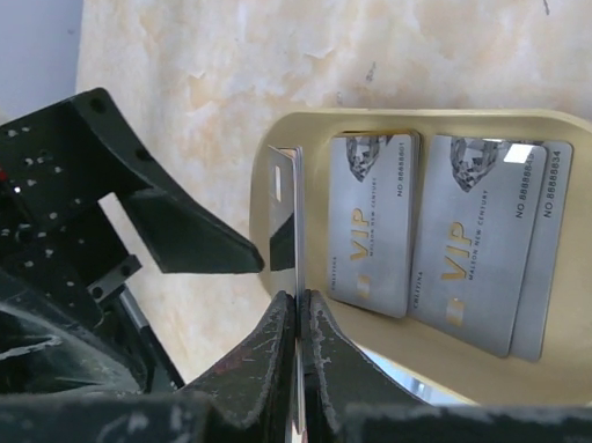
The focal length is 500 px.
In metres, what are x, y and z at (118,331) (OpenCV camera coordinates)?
(-0.188, 0.117, 0.537)

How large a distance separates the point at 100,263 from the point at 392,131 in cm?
15.7

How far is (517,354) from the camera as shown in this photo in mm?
194

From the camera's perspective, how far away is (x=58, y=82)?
694 mm

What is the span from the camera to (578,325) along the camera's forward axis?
178mm

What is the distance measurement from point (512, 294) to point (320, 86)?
0.159 m

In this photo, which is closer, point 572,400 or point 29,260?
point 572,400

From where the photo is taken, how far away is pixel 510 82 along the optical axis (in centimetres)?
19.9

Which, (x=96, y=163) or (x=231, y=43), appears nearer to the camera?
(x=96, y=163)

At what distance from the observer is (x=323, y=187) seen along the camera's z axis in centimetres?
28.2

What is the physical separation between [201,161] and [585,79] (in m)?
0.291

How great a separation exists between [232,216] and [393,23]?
0.607 ft

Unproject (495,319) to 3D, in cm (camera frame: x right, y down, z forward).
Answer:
(8.1, 4.0, 20.0)

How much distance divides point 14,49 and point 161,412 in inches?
29.29

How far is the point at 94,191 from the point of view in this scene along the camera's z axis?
243 mm

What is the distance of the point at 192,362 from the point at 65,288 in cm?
23.1

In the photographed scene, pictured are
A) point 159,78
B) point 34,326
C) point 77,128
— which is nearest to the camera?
point 34,326

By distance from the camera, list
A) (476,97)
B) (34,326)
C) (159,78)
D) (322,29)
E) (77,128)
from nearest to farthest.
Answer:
(34,326), (476,97), (77,128), (322,29), (159,78)

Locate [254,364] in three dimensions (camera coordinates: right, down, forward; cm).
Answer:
(-0.7, 2.6, 8.9)

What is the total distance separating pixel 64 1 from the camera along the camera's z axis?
64.9 centimetres

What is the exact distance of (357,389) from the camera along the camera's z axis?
0.254 ft

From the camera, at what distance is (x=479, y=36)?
0.208 m

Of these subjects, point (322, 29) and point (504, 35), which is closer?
point (504, 35)
